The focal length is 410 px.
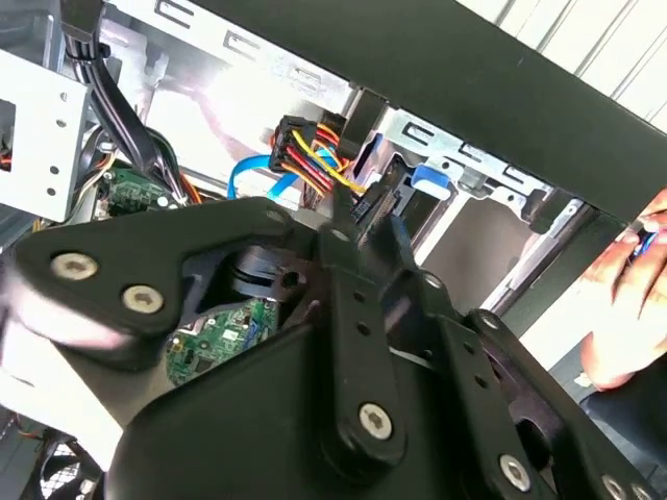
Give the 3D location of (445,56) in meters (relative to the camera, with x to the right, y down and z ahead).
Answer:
(0.037, -0.063, 0.136)

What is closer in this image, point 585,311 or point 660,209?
point 660,209

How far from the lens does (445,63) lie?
5.39 inches

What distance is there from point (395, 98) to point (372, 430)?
113 millimetres

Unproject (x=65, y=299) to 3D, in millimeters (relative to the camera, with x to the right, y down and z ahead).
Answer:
(-42, 8, 64)

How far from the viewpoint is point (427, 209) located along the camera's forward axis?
0.624 ft

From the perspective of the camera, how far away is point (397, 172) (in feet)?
0.617

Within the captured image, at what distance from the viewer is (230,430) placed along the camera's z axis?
6.3 centimetres

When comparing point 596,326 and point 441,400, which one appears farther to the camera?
point 596,326

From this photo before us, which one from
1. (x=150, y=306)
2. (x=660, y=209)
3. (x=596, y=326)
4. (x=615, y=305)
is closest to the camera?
(x=150, y=306)

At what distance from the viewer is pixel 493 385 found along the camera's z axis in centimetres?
8.9

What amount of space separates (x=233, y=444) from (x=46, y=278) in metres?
0.040

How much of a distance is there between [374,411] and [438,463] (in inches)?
0.69

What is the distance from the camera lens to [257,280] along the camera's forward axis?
0.369ft

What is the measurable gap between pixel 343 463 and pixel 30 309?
55 mm

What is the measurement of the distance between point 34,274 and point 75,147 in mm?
111

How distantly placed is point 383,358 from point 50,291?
0.191 ft

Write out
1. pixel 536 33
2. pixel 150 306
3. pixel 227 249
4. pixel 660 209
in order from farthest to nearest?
pixel 660 209
pixel 536 33
pixel 227 249
pixel 150 306

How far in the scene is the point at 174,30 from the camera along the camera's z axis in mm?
130

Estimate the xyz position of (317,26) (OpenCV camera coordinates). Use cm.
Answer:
(-0.5, -6.9, 12.9)

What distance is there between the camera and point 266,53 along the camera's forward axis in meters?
0.135

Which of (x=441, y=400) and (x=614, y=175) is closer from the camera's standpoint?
(x=441, y=400)

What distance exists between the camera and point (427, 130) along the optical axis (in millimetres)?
153
